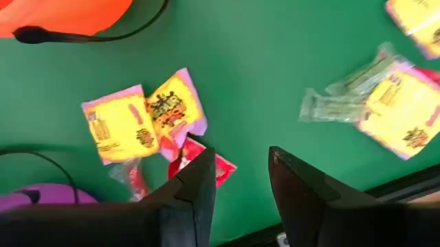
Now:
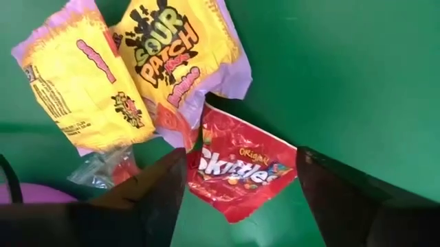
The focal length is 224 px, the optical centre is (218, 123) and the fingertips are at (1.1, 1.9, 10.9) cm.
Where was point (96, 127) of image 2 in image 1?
[122, 147]
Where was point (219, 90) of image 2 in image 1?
[192, 131]
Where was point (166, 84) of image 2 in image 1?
[169, 126]
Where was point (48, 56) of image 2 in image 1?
[107, 109]
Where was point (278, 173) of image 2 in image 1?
[218, 174]
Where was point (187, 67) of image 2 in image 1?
[180, 120]
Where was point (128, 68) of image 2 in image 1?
[151, 118]
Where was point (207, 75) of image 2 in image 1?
[189, 124]
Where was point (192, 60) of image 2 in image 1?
[183, 117]
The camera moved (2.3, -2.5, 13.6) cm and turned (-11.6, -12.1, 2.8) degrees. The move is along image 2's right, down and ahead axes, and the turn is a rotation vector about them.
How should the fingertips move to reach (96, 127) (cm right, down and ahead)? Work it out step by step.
In image 1: (122, 147)
Lens distortion: small
Corrected for the turn = (122, 147) rotated by (11.6, 12.1, -2.8) degrees = (174, 105)
Parallax in x = 174 − 96 = 78 px
Pixels from centre = 174 − 218 = -44 px
Depth = (focal length × move right − pixels from centre × move ahead) ÷ parallax = (224 × 2.3 − (-44) × 13.6) ÷ 78 = (515.2 − (-598.4)) ÷ 78 = 1113.6 ÷ 78 = 14.3 cm
Right of the camera = (x − centre x) × depth ÷ focal length = (96 − 218) × 14.3 ÷ 224 = -7.8 cm
Down from the camera = (y − centre y) × depth ÷ focal length = (127 − 123) × 14.3 ÷ 224 = 0.3 cm
From the fingertips = (right, down, depth) − fingertips = (-7.8, 0.3, 14.3) − (1.1, 1.9, 10.9) = (-8.9, -1.6, 3.4) cm
If I closed now, would that point be between the fingertips? no
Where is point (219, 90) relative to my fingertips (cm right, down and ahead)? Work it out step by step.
In image 1: (192, 131)
Lens distortion: small
Corrected for the turn = (192, 131) rotated by (11.6, 12.1, -2.8) degrees = (239, 85)
Parallax in x = 239 − 219 = 20 px
Pixels from centre = 239 − 218 = 21 px
Depth = (focal length × move right − pixels from centre × move ahead) ÷ parallax = (224 × 2.3 − 21 × 13.6) ÷ 20 = (515.2 − 285.6) ÷ 20 = 229.6 ÷ 20 = 11.5 cm
Right of the camera = (x − centre x) × depth ÷ focal length = (219 − 218) × 11.5 ÷ 224 = 0.1 cm
Down from the camera = (y − centre y) × depth ÷ focal length = (90 − 123) × 11.5 ÷ 224 = -1.7 cm
From the fingertips = (right, down, depth) − fingertips = (0.1, -1.7, 11.5) − (1.1, 1.9, 10.9) = (-1.0, -3.6, 0.6) cm
If I closed now, would that point be between the fingertips? no
